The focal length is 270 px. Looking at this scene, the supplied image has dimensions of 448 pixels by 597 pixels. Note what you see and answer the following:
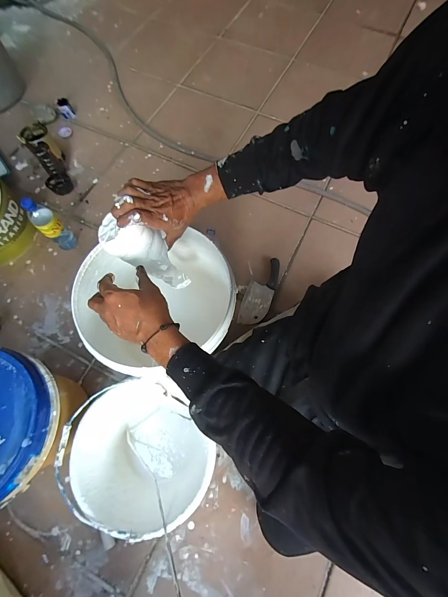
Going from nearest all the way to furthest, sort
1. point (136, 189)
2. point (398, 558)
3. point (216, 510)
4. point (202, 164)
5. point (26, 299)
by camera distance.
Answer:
point (398, 558) → point (136, 189) → point (216, 510) → point (26, 299) → point (202, 164)

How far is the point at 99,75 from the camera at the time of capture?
48.24 inches

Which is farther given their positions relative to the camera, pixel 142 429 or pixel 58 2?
pixel 58 2

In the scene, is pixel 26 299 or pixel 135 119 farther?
pixel 135 119

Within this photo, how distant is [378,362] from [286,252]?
0.706 metres

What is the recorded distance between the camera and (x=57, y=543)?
2.139 feet

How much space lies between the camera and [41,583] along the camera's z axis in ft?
2.062

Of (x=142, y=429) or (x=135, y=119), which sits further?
(x=135, y=119)

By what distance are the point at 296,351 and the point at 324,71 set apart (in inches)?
51.26

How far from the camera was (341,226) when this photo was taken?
3.131 feet

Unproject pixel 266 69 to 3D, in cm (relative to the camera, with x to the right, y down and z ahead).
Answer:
(19.3, -104.2, 122.9)

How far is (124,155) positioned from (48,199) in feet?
1.103

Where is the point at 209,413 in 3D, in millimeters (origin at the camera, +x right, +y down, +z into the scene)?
(-17, 132, 310)

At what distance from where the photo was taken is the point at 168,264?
51.8 cm

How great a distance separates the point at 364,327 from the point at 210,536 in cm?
70.0

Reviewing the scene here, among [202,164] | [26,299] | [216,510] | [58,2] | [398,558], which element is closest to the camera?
[398,558]

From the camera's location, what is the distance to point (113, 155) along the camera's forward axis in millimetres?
1073

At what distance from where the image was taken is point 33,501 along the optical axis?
0.669 m

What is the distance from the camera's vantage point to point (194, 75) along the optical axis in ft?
3.780

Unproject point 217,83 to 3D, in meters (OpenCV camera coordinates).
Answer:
(-0.030, -0.926, 1.164)

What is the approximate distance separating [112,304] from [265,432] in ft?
0.846

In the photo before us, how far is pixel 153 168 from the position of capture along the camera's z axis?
3.480 ft

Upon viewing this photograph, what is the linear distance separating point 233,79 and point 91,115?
64.0 centimetres
